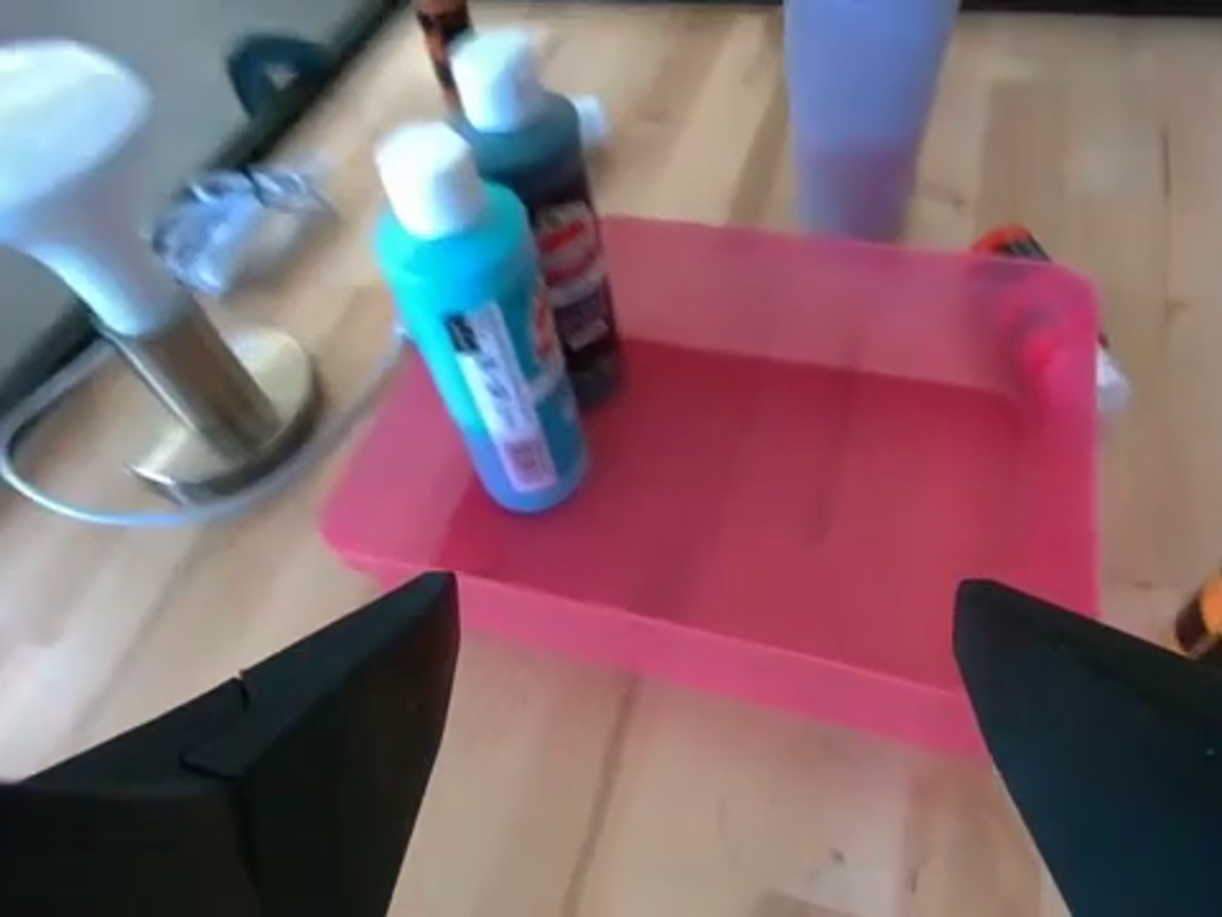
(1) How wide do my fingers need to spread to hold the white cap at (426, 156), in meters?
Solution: 0.026 meters
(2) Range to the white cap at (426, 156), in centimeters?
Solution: 23.6 centimeters
